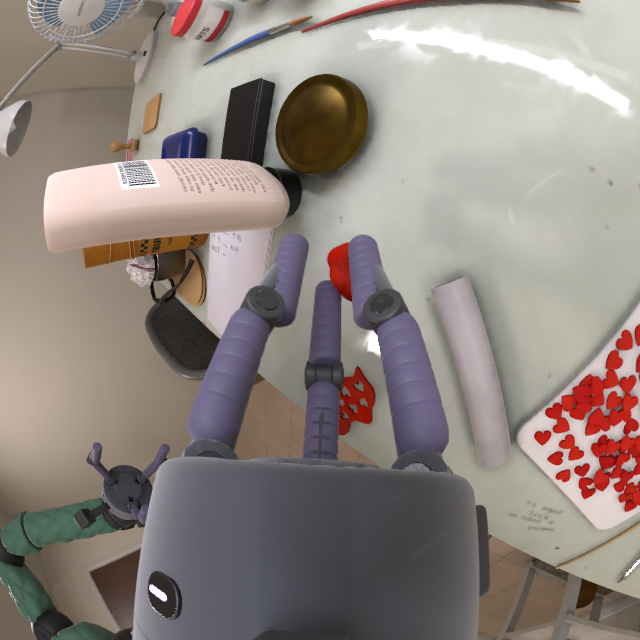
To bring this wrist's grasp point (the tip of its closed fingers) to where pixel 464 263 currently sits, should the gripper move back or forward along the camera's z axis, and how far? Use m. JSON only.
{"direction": "forward", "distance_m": 0.020}

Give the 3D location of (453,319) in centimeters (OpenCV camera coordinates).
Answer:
(7.2, 0.0, 14.0)

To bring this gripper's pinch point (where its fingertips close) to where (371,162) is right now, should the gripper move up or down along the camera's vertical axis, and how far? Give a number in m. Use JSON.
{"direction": "up", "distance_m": 0.087}

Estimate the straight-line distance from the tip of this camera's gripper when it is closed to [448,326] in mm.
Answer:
73

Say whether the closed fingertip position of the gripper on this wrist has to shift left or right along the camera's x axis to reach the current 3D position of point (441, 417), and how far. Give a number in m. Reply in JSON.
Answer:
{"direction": "right", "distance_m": 0.025}

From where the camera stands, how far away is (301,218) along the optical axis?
22.4 centimetres

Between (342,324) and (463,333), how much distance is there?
0.346 ft

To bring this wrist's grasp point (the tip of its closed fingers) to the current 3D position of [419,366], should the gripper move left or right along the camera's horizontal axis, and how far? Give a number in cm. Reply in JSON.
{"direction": "right", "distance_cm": 2.2}

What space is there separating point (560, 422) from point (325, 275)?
0.201m

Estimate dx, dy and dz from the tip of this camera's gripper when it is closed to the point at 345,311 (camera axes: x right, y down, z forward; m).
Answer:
(0.016, 0.014, 0.091)

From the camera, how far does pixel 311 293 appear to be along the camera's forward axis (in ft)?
0.785

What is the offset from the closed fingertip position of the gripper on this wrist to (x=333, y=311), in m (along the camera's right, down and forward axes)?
(0.003, 0.017, 0.002)

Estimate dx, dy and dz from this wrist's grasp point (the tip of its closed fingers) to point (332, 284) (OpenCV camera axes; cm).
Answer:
(0.3, 0.2, 1.4)

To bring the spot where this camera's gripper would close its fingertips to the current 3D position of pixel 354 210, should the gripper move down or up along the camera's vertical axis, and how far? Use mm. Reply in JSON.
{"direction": "up", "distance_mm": 57}

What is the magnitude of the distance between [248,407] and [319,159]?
213.2 cm

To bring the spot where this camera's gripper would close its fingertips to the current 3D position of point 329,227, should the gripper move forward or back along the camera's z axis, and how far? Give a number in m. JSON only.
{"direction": "forward", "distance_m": 0.079}

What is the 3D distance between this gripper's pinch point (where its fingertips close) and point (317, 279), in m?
0.103

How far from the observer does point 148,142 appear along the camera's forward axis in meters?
0.455

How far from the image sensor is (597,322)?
9.9 cm

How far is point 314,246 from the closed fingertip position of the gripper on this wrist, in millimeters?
103
